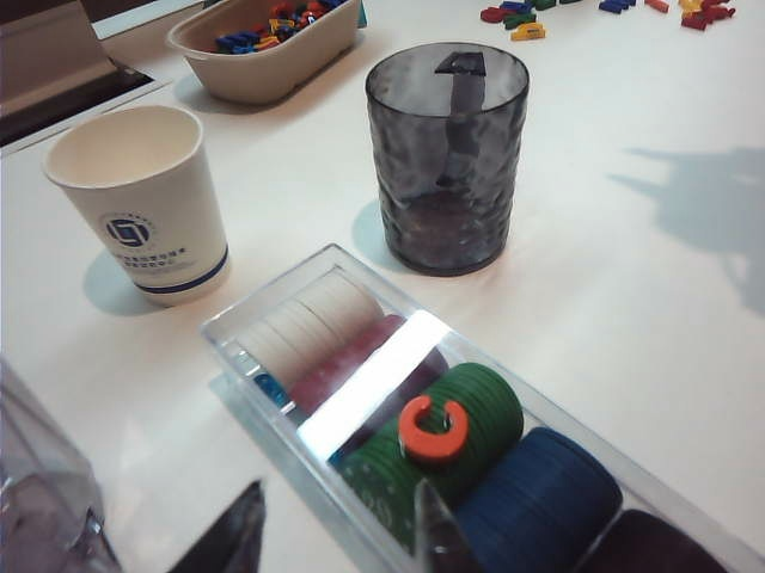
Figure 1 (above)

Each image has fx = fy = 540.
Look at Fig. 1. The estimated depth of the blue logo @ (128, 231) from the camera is 252 mm.
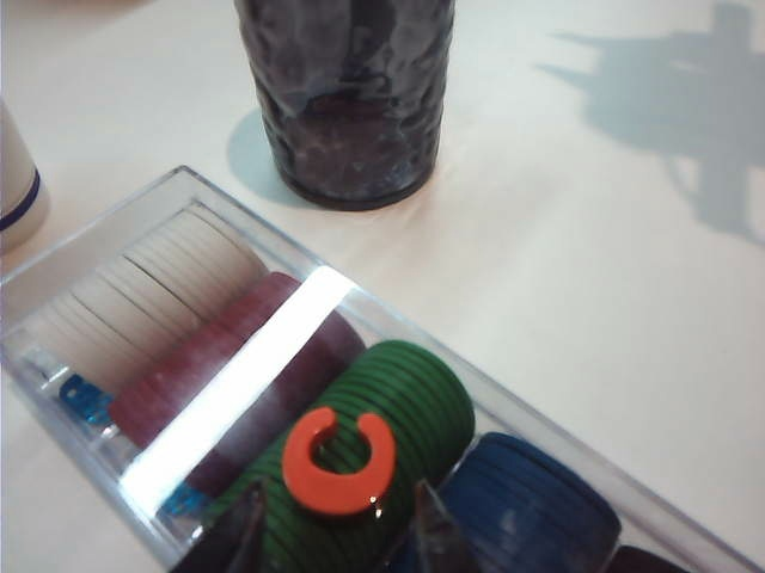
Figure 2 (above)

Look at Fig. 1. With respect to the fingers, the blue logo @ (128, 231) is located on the left.
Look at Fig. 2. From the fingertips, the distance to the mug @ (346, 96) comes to 132 mm.
